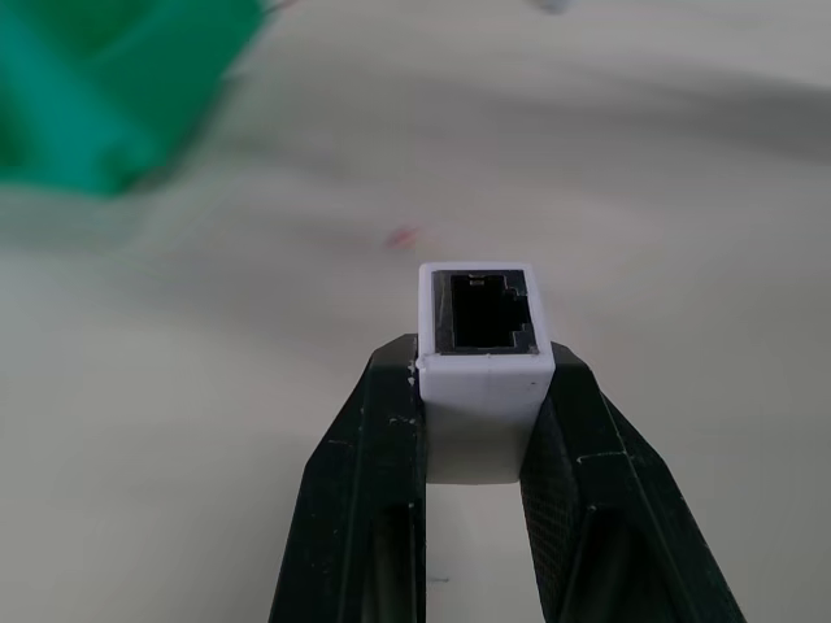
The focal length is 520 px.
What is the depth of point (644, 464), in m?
0.063
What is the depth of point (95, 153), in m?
0.154
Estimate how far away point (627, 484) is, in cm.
6.1
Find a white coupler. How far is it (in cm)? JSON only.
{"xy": [479, 386], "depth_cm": 7.1}
